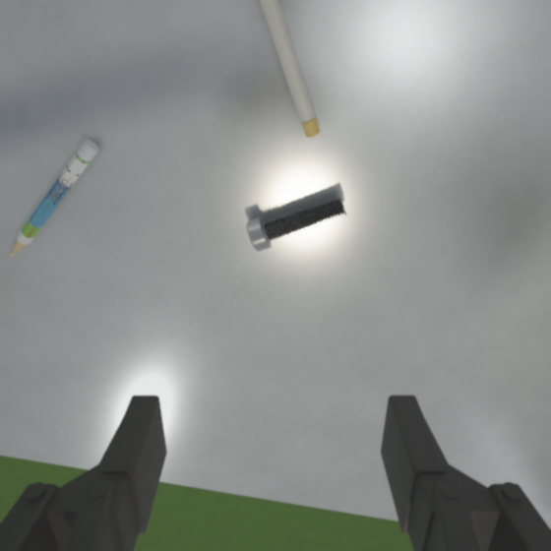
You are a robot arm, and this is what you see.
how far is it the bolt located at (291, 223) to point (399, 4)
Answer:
6.1 inches
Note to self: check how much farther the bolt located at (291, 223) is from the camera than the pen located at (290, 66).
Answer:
1.9 inches
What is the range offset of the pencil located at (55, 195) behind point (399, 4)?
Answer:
2.2 inches
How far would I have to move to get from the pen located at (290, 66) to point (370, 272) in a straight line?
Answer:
6.8 inches
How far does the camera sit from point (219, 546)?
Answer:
77.1 inches
